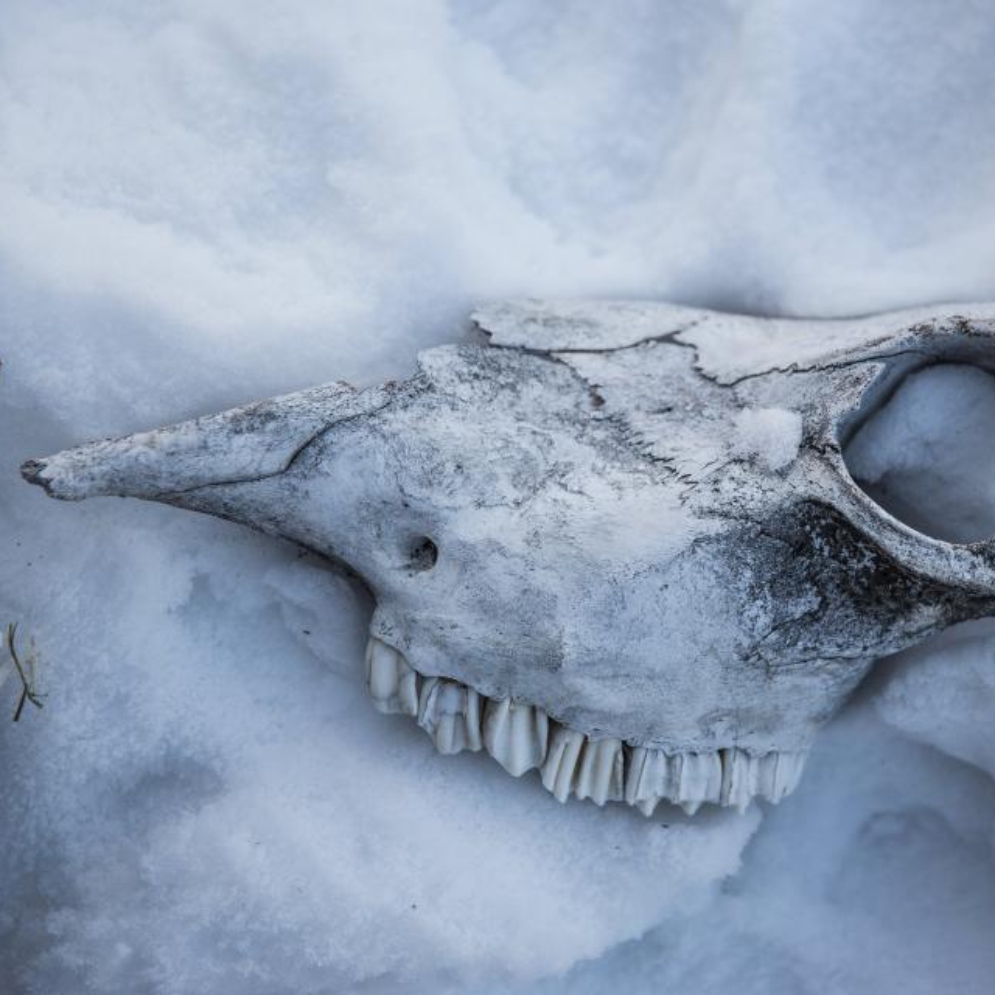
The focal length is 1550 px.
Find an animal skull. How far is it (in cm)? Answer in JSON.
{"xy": [628, 527], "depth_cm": 35.4}
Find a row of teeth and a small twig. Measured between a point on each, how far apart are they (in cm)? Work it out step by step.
Row of teeth: at (572, 747), depth ≈ 38.1 cm
Small twig: at (24, 673), depth ≈ 38.5 cm
Offset in the image plane ≈ 13.8 cm
Depth offset = 38.5 − 38.1 = 0.4 cm
Total distance = √(offset in the image plane² + depth offset²) = √(13.8² + 0.4²) = 13.8 cm
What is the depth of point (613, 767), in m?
0.384
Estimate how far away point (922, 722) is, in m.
0.402
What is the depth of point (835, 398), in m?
0.357
